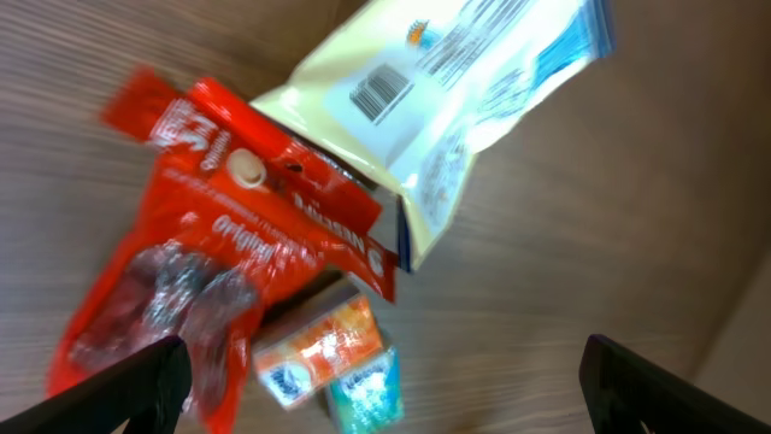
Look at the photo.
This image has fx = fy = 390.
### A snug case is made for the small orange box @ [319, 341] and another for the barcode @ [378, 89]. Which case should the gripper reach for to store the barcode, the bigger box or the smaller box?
the smaller box

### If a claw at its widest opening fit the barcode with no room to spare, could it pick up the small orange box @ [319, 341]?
no

